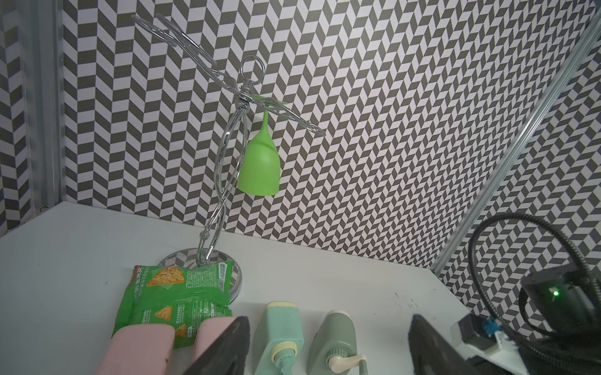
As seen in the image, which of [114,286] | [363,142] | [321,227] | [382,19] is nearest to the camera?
[114,286]

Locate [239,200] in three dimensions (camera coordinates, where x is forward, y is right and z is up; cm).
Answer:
(55.4, -20.9, 0.3)

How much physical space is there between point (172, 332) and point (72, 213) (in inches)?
15.72

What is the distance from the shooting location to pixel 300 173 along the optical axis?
0.57m

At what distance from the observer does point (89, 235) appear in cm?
39.3

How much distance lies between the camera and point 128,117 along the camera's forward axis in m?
0.41

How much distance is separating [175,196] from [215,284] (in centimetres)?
28.7

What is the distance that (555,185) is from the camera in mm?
634

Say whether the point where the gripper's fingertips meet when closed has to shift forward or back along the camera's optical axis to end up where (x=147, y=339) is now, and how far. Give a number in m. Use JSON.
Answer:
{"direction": "forward", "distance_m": 0.122}

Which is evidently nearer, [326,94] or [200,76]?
[200,76]

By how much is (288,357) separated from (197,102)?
465 mm

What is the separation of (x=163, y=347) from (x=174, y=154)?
37.8 cm

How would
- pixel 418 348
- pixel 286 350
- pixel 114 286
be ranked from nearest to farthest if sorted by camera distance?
pixel 418 348, pixel 286 350, pixel 114 286

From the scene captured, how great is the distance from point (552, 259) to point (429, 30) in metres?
0.70

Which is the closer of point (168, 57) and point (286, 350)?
point (286, 350)

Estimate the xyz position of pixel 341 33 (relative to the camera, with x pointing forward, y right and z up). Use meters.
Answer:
(0.438, 0.046, 0.329)

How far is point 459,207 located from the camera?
796mm

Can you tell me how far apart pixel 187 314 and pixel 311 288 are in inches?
11.23

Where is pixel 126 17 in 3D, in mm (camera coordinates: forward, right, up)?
(348, -317, 285)

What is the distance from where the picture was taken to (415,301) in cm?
65.2

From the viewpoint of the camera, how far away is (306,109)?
0.49 m

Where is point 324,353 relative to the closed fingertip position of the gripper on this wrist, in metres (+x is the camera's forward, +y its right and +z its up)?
(0.213, 0.007, -0.157)

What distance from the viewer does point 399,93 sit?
0.53m

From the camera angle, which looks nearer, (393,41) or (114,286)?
(114,286)

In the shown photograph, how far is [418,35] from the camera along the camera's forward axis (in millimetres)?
484

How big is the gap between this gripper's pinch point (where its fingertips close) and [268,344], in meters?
0.23

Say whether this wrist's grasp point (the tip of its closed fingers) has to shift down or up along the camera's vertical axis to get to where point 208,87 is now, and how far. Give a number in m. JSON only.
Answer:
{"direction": "up", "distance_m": 0.268}
